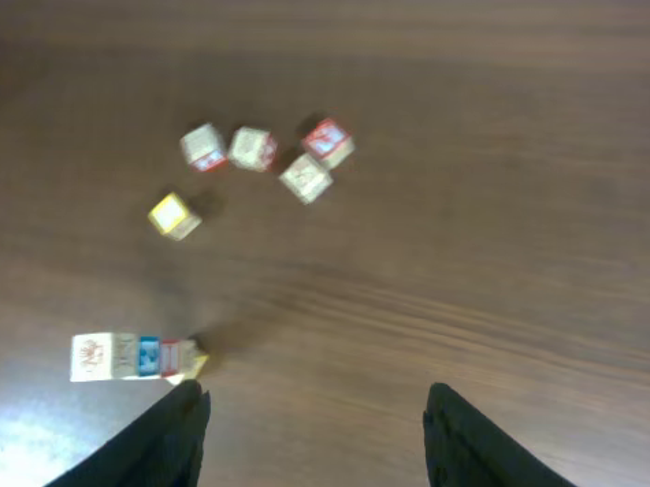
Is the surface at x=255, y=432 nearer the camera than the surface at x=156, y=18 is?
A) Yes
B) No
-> A
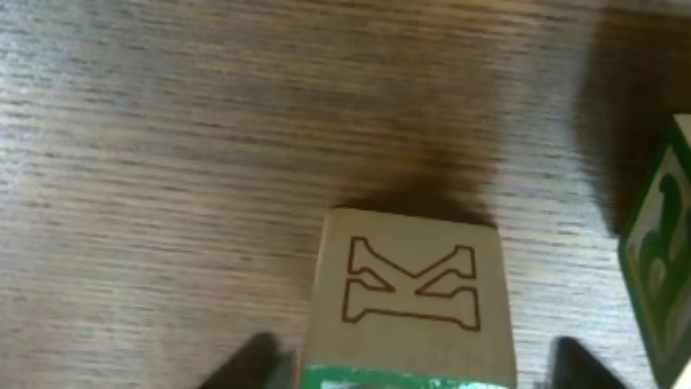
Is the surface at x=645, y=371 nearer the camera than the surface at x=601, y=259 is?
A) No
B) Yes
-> A
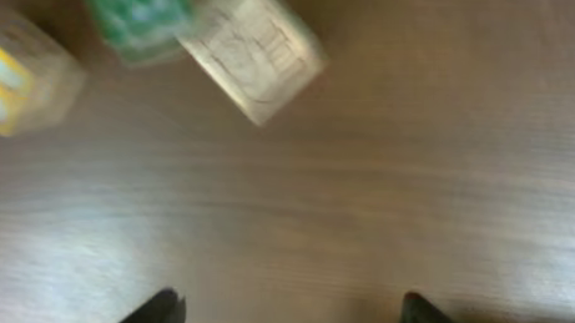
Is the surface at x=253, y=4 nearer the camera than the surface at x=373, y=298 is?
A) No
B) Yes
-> B
